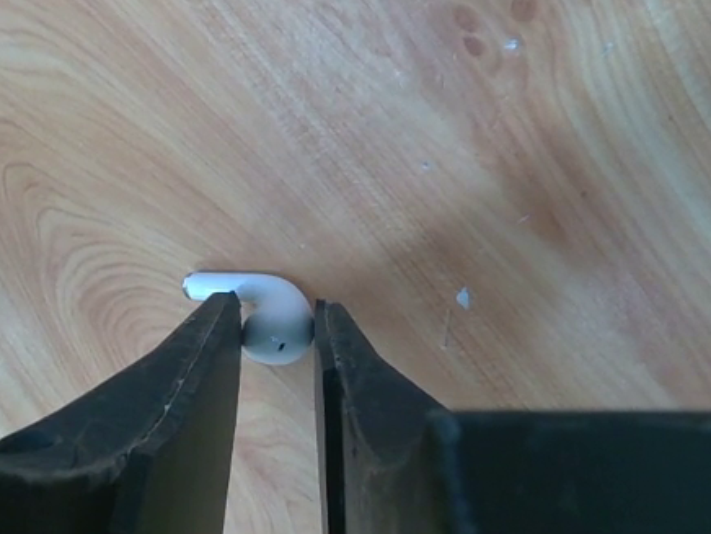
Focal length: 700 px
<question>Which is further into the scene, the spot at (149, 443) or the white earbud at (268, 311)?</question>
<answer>the white earbud at (268, 311)</answer>
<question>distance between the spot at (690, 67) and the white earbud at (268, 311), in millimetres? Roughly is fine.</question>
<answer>95 millimetres</answer>
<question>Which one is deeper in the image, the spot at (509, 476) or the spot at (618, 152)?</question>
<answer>the spot at (618, 152)</answer>
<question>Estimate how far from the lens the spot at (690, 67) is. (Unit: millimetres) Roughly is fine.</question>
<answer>129 millimetres</answer>
